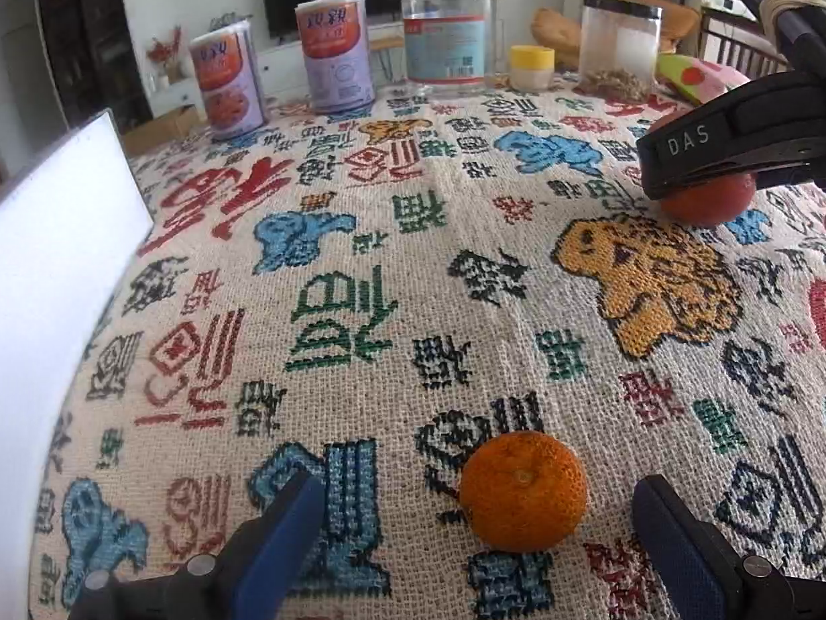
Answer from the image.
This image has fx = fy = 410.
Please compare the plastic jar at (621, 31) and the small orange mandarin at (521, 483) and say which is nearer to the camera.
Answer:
the small orange mandarin
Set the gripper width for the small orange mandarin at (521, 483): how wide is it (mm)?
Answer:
31mm
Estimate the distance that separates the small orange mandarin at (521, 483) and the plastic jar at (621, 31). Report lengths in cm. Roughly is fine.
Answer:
43cm
